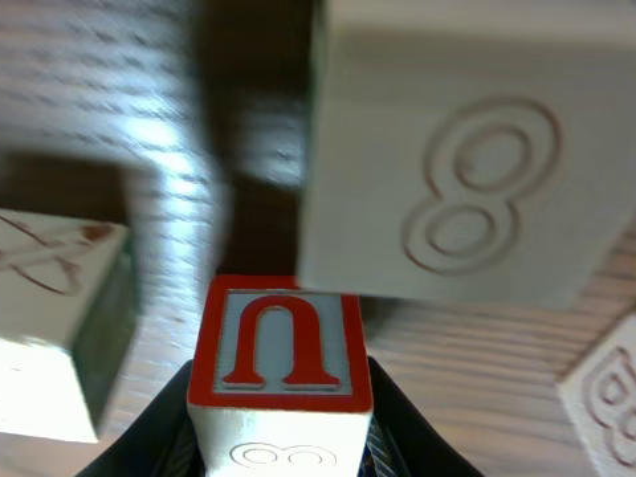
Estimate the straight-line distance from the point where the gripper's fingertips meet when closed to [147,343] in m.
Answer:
0.034

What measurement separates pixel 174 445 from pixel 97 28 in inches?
2.42

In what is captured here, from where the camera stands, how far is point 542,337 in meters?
0.102

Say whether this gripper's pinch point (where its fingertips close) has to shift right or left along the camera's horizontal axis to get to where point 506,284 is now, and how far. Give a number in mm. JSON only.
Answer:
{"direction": "right", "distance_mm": 30}

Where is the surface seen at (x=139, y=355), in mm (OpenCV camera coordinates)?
(-46, 30, 106)

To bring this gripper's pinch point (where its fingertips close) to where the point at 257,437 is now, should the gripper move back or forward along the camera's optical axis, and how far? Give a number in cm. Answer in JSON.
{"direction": "back", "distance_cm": 2.5}

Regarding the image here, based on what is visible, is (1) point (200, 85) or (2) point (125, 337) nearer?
(1) point (200, 85)

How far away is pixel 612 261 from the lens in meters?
0.087

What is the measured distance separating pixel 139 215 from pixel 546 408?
4.52 inches

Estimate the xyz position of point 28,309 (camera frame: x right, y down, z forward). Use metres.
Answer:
(-0.044, 0.011, 0.061)

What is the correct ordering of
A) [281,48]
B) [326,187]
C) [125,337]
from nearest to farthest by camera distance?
[326,187] → [281,48] → [125,337]

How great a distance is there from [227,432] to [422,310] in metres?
0.049

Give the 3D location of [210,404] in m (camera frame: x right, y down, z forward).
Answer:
(-0.017, 0.026, 0.065)

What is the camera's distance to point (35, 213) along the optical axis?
3.03 inches

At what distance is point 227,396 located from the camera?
0.066m

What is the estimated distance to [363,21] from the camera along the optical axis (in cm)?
3.3

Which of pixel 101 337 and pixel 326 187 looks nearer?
pixel 326 187

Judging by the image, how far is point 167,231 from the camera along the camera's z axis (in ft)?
0.264

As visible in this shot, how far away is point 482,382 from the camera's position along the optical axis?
0.113m

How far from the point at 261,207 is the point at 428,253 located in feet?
0.129

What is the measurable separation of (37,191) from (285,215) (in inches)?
1.81

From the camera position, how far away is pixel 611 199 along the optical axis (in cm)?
4.2

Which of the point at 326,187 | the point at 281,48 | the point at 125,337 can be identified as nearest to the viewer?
the point at 326,187

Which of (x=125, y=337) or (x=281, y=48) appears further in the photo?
(x=125, y=337)

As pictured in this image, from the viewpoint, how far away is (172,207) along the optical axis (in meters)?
0.077

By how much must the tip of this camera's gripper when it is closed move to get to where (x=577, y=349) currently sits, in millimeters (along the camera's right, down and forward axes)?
(69, -9, 10)
